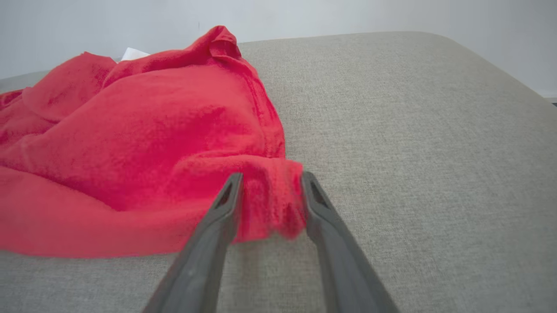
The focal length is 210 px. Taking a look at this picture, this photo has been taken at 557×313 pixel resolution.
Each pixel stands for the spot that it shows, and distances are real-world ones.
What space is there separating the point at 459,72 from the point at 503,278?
0.814 ft

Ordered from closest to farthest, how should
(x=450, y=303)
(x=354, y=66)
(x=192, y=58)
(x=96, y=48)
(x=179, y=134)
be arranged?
(x=450, y=303), (x=179, y=134), (x=192, y=58), (x=354, y=66), (x=96, y=48)

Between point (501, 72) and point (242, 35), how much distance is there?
0.51 meters

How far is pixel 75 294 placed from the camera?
0.410ft

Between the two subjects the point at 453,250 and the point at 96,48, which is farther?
the point at 96,48

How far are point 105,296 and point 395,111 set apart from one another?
0.26 meters

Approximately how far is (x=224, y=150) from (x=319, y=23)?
526 mm

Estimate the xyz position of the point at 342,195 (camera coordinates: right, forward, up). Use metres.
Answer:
(0.044, 0.149, -0.016)

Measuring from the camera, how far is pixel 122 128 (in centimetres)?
15.2

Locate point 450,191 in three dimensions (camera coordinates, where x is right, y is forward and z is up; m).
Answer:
(0.119, 0.147, -0.013)

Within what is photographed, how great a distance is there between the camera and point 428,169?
0.521ft

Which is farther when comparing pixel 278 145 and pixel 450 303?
pixel 278 145

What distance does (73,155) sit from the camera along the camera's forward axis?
0.15 metres

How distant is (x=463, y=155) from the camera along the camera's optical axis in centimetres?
16.5

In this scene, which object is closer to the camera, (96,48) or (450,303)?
(450,303)

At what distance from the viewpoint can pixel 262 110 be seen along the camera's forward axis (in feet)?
0.61

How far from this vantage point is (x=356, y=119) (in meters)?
0.20

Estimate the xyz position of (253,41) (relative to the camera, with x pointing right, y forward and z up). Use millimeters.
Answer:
(-44, 347, 215)

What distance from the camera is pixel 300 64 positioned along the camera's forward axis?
272 mm

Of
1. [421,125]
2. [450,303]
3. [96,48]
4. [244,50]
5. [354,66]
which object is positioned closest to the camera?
[450,303]

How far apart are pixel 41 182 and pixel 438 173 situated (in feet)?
0.95

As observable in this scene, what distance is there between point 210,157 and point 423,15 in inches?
25.68

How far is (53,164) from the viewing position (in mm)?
150
